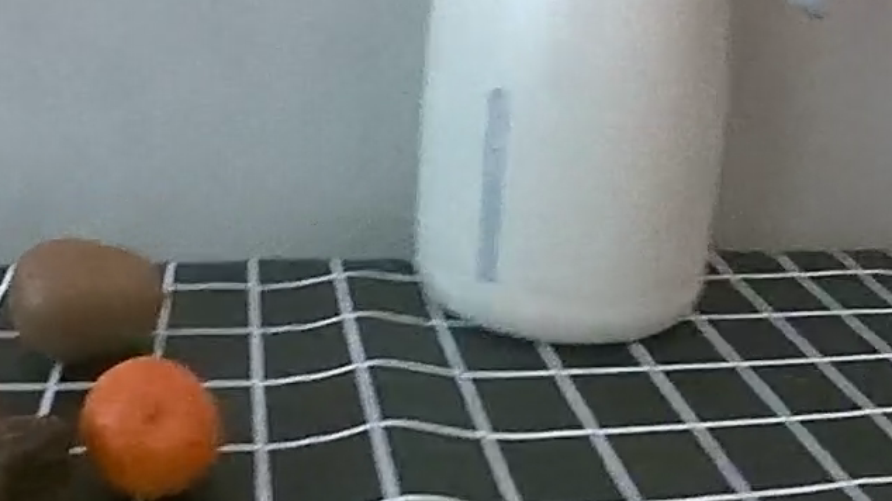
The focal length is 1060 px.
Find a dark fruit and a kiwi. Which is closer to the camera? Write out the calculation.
Dark fruit: at (10, 469), depth ≈ 27.5 cm
Kiwi: at (82, 297), depth ≈ 37.9 cm
Depths: 27.5 < 37.9
Answer: dark fruit
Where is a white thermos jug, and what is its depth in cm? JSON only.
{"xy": [573, 49], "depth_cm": 37.9}
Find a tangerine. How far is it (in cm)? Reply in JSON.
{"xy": [151, 427], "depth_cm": 29.7}
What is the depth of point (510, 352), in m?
0.416
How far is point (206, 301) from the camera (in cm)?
45.8
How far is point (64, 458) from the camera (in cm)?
29.0
